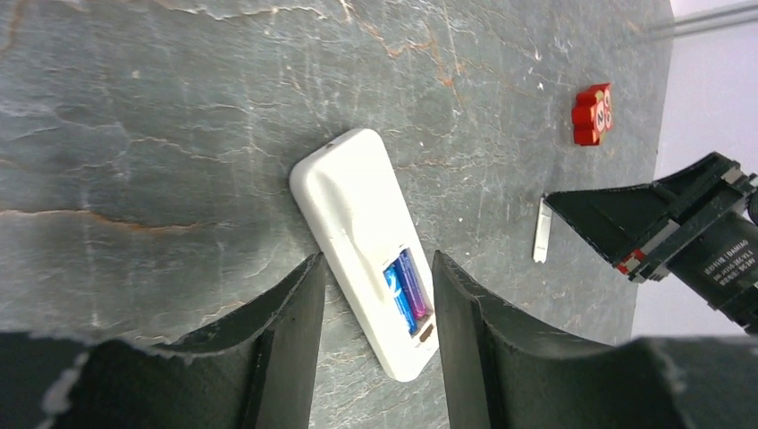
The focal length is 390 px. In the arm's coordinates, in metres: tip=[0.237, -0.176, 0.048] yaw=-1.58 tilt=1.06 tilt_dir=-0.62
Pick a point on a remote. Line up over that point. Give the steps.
Remote: at (349, 201)
Spot straight below the gripper: (344, 258)
Gap right in the image ≈ 0.002 m
Gap up in the image ≈ 0.024 m
Image right, in the arm's axes = (cos(yaw), sin(yaw)) = (cos(-1.58), sin(-1.58)) = (-0.009, -1.000)
Image up, in the arm's axes = (-sin(yaw), cos(yaw)) = (1.000, -0.009)
Move = gap right × image right + gap up × image up = 0.002 × (-0.009, -1.000) + 0.024 × (1.000, -0.009) = (0.024, -0.002) m
New position = tip + move = (0.237, -0.176) + (0.024, -0.002) = (0.261, -0.178) m
Length of the move = √(0.024² + (-0.002)²) = 0.024 m
Lined up already (within 0.02 m)? 0.024 ≥ 0.02, so no
